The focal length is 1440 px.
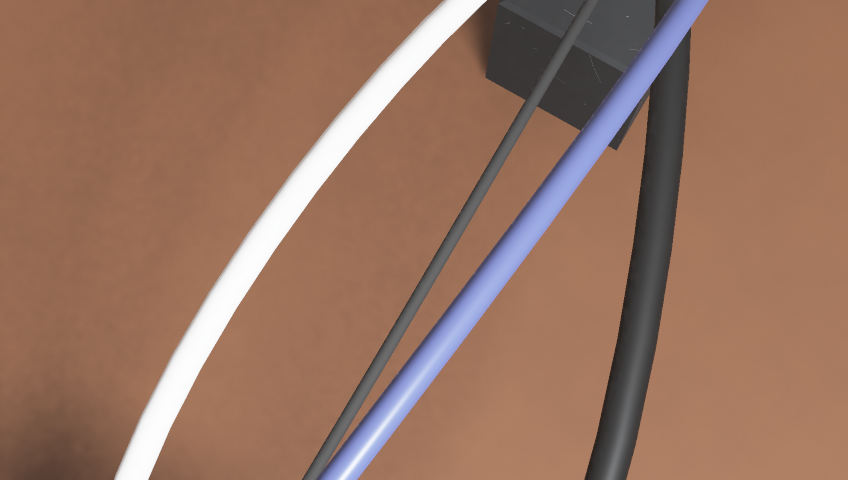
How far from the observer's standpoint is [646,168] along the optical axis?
1.332 ft

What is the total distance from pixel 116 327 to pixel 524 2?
214 millimetres

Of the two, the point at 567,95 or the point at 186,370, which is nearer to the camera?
the point at 186,370

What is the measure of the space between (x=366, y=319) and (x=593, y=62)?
0.469 feet

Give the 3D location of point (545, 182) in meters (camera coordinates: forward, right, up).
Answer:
(0.291, 0.025, 0.012)

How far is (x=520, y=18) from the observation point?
21.82 inches

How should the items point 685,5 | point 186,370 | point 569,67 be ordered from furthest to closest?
1. point 569,67
2. point 186,370
3. point 685,5

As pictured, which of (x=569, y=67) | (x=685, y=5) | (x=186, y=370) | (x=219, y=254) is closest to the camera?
(x=685, y=5)

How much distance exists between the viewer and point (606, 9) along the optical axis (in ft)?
1.81

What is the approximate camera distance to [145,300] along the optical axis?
601 mm

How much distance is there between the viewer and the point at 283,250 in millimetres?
608

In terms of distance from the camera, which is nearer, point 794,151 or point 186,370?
point 186,370

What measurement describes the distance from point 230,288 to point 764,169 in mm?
301

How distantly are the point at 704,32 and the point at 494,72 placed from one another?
98 mm

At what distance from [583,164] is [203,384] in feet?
1.09

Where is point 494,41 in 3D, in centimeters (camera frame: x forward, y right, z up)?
(58.7, 2.9, 8.1)

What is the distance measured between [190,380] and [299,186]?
0.06 m

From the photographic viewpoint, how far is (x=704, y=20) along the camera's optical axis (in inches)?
25.18

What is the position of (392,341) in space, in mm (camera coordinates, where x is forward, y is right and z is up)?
(385, -8, -27)

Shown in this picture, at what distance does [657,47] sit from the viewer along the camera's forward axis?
31.0 cm

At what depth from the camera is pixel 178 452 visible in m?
0.58

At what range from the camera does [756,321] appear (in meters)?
0.60

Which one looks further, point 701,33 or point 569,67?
point 701,33
